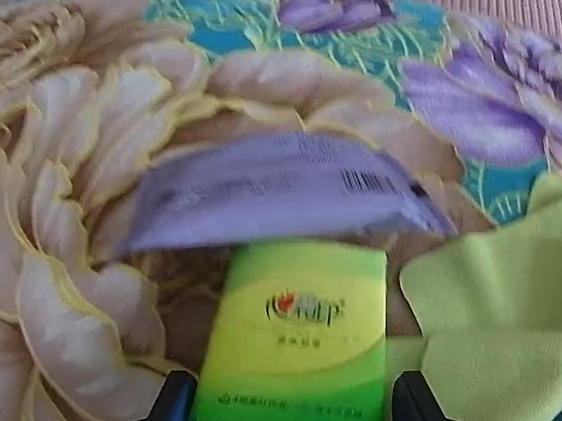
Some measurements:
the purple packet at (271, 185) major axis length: 9.3 cm
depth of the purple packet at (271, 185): 13.6 cm
